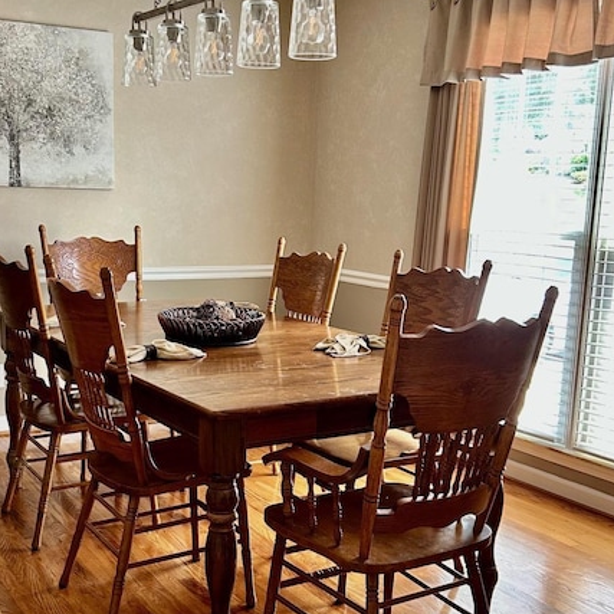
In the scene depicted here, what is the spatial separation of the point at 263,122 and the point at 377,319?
1.36 meters

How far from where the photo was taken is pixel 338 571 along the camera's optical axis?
2.22 metres

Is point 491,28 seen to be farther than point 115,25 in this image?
No

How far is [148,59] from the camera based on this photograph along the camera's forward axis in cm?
307

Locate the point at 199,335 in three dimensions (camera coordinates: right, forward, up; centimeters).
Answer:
(-36, 283, -10)

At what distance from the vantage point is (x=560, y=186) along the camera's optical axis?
12.3ft

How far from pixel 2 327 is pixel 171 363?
1341 millimetres

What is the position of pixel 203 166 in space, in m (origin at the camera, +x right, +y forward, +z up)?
(-0.60, 4.91, 0.81)

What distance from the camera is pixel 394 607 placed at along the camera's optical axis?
8.96ft

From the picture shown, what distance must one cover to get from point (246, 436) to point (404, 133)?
2782mm

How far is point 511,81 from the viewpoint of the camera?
3.91 metres

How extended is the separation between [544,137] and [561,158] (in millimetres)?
135

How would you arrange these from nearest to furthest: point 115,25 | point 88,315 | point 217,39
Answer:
point 88,315 < point 217,39 < point 115,25

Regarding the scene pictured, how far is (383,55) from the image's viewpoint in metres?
4.64

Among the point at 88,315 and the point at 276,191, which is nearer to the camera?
the point at 88,315

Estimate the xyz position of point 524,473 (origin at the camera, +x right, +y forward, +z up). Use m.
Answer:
(1.00, 3.95, -0.77)

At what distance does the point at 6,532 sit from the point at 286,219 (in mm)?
2690

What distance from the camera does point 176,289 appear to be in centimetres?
493

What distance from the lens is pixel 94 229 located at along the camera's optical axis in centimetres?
458

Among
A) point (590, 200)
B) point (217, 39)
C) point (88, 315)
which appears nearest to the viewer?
point (88, 315)

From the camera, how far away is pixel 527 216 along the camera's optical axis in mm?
3907

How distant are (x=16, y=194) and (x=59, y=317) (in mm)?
2107
